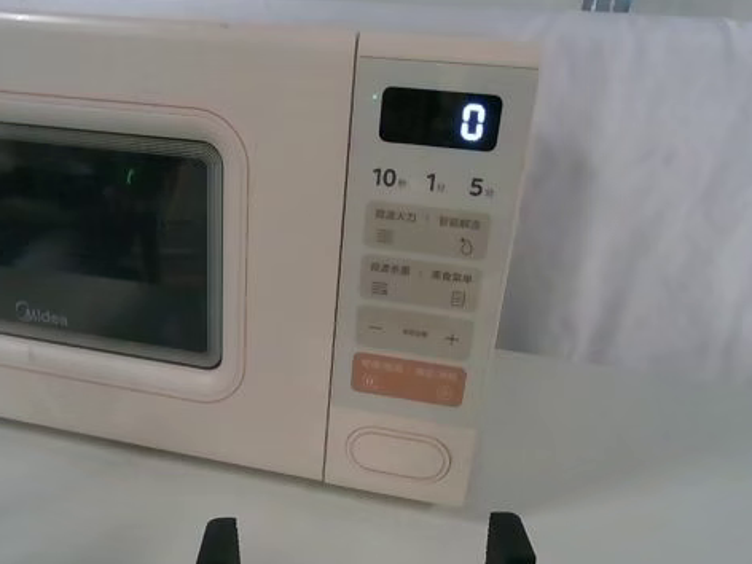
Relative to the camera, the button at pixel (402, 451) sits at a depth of 14 inches.
